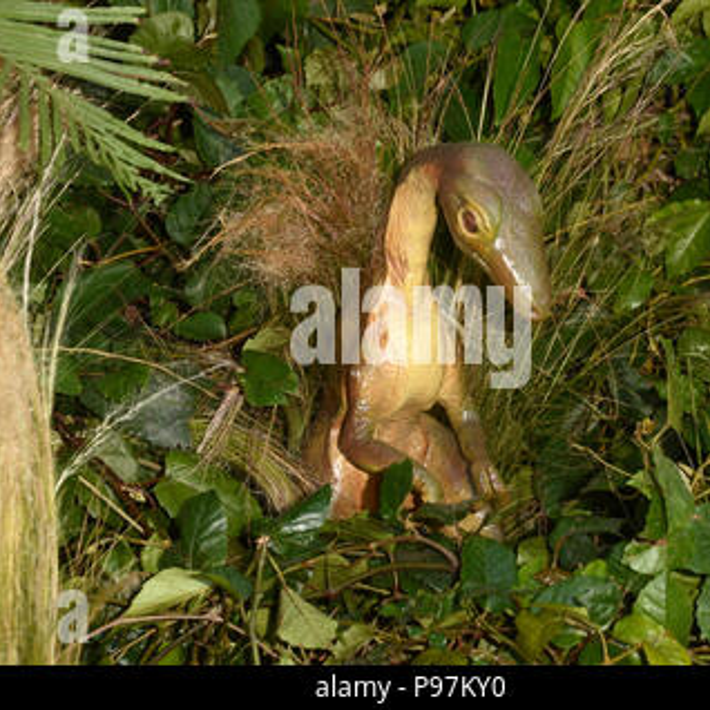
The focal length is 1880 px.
Which object, the green leaf seen at [514, 68] or the dinosaur model, has more distance to the camera?
green leaf
How far should the jaws open to grab the green leaf seen at [514, 68], in centimeters? Digits only.
4
What does the green leaf seen at [514, 68] measure lengthwise, in centimeters? Digits only.
11
